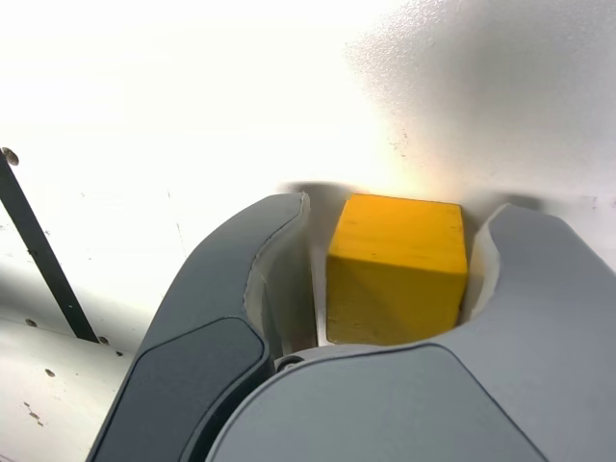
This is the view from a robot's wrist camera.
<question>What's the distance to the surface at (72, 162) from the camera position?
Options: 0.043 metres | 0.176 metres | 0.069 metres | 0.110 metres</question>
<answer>0.176 metres</answer>
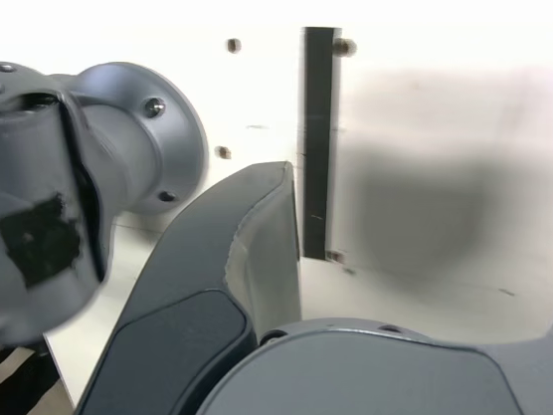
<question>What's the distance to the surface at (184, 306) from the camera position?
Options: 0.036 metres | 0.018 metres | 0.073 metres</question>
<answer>0.073 metres</answer>
